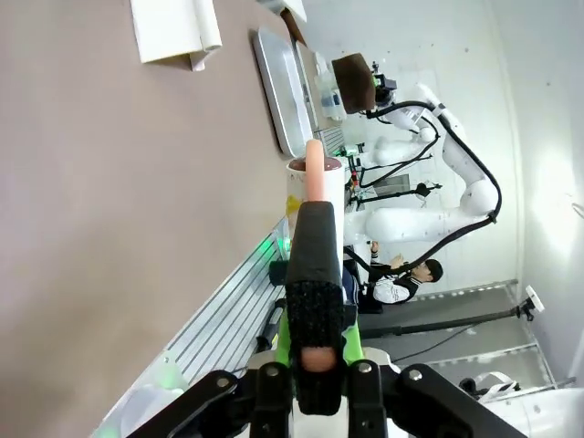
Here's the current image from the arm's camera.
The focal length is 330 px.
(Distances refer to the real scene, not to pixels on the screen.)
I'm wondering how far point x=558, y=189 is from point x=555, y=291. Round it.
Looks like 108cm.
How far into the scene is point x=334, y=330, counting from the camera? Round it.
Somewhere near 11cm.
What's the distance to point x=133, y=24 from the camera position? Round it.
The depth is 35cm.
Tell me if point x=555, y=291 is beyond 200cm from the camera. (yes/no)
yes
